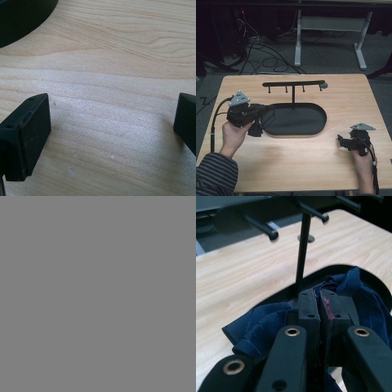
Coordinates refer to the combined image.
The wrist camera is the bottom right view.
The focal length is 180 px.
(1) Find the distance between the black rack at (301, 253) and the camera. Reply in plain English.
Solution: The black rack at (301, 253) sits 25.9 centimeters from the camera.
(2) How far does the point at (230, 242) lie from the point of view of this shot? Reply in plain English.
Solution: The camera sees the point at (230, 242) at a depth of 154.1 centimeters.
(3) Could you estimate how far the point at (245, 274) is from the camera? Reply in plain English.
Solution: The point at (245, 274) has a depth from the camera of 38.1 centimeters.
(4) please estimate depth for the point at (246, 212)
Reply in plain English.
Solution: The point at (246, 212) has a depth from the camera of 15.2 centimeters.
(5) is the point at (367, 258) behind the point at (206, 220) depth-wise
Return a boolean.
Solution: false
